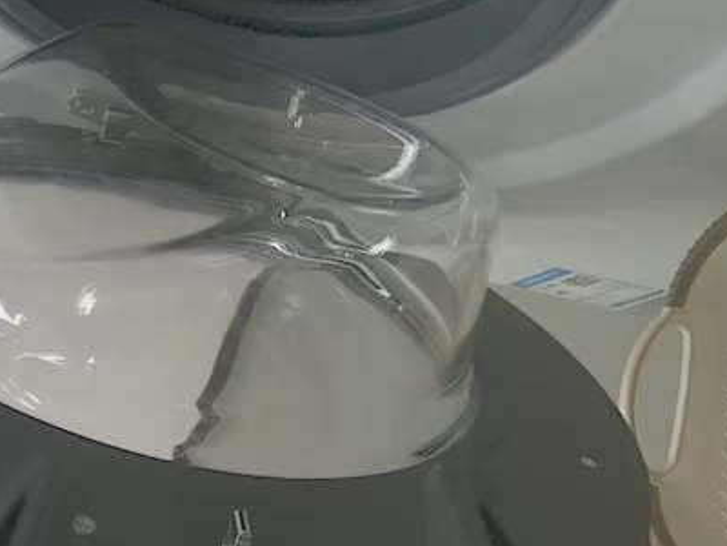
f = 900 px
**Question:** How far away does the spot at x=431, y=222 sit from the point where this was shot?
A: 122.9 cm
B: 230.2 cm
C: 35.0 cm
D: 65.6 cm
**Answer:** C: 35.0 cm

**Question:** Work out how far the spot at x=627, y=241 is from the spot at x=46, y=284.
A: 49.0 cm
B: 480.1 cm
C: 104.8 cm
D: 224.3 cm
**Answer:** A: 49.0 cm

**Question:** what is distance of the spot at x=504, y=457 to the camera
A: 16.4 cm
B: 34.1 cm
C: 71.0 cm
**Answer:** B: 34.1 cm

